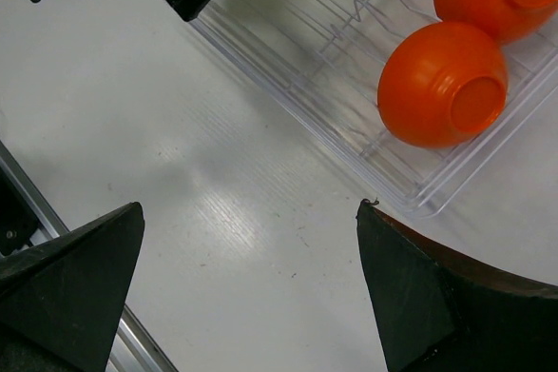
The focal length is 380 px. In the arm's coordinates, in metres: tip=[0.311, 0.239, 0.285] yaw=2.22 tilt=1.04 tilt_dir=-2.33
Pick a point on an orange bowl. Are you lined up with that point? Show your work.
Orange bowl: at (442, 87)
Spot straight below the gripper: (328, 218)
Error right in the picture ≈ 0.103 m
Error up in the picture ≈ 0.098 m
Picture right, in the arm's axes = (cos(yaw), sin(yaw)) = (cos(2.22), sin(2.22)) = (-0.605, 0.797)
Picture up, in the arm's axes = (-sin(yaw), cos(yaw)) = (-0.797, -0.605)
Move = error right × picture right + error up × picture up = 0.103 × (-0.605, 0.797) + 0.098 × (-0.797, -0.605) = (-0.140, 0.023) m
New position = tip + move = (0.311, 0.239) + (-0.140, 0.023) = (0.171, 0.262) m
Length of the move = √((-0.140)² + 0.023²) = 0.142 m
Lined up (within 0.02 m)? 0.142 ≥ 0.02, so no
